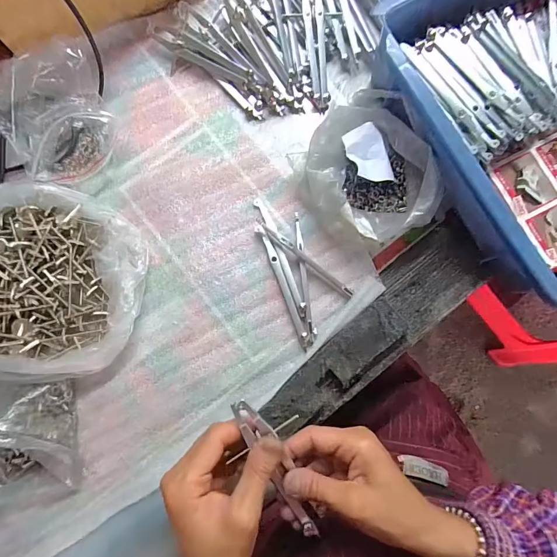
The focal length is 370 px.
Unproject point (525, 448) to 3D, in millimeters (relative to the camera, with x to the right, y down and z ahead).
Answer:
(603, 414, 909)

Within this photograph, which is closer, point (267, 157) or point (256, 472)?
point (256, 472)

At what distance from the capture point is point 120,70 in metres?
0.377

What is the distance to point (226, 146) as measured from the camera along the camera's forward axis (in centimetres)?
37.4

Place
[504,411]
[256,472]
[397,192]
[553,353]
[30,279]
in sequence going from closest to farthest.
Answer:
[256,472] < [30,279] < [397,192] < [553,353] < [504,411]

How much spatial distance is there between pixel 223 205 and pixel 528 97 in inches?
11.99

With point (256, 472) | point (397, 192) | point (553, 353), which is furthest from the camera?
point (553, 353)

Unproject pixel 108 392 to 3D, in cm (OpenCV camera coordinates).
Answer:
(-15.7, 10.5, 34.5)

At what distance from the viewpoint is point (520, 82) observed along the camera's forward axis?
0.347 metres

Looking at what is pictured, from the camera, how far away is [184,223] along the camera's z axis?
0.365 m

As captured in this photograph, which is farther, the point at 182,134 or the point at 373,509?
the point at 182,134

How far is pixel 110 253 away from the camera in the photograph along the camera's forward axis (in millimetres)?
341

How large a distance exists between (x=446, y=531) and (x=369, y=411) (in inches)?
7.90

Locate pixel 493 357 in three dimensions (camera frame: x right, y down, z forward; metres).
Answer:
(0.541, 0.199, 0.939)

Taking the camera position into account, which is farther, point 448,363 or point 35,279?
point 448,363

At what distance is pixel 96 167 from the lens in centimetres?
36.4

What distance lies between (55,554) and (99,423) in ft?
0.376

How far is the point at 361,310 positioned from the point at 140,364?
8.31 inches

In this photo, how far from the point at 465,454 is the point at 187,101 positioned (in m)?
0.525

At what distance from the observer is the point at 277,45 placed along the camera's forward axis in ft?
1.210

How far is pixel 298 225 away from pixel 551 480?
1.087 m

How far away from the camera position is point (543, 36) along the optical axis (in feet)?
1.230

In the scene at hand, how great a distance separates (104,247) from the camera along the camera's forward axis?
34.2cm
